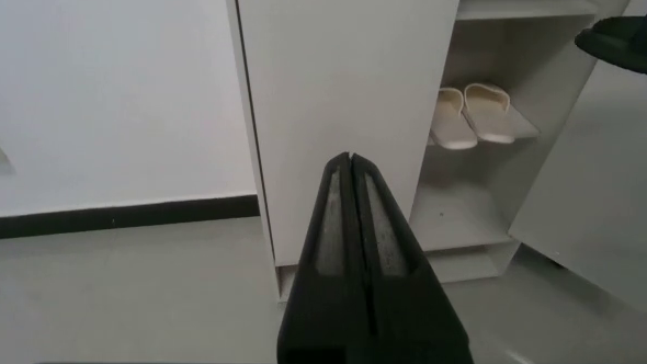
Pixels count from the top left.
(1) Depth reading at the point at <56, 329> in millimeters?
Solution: 668 mm
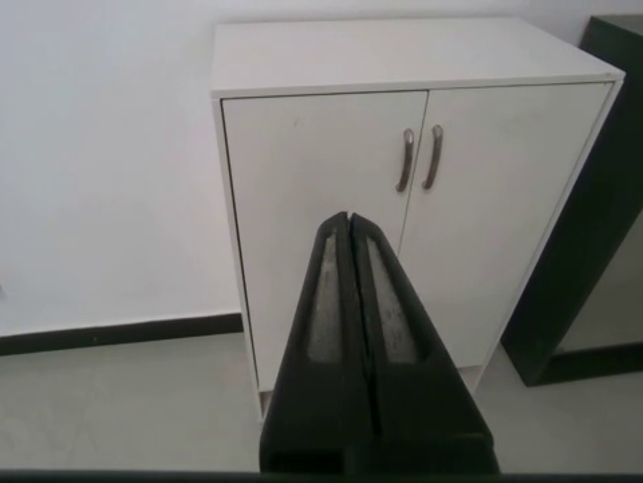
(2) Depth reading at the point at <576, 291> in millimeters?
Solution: 790 mm
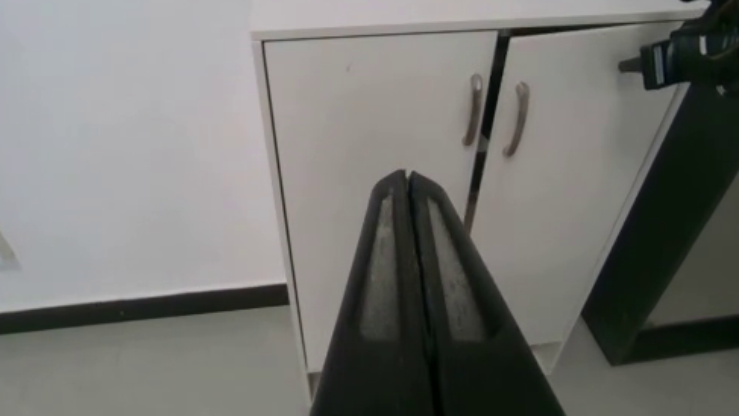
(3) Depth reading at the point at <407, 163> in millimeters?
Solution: 552 mm
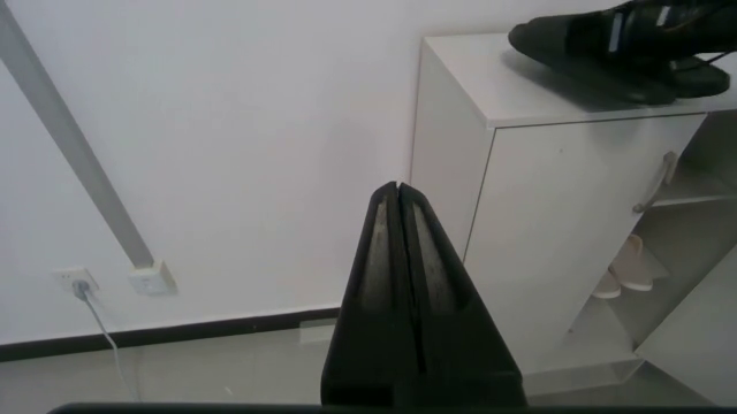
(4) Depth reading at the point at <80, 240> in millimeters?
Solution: 680 mm
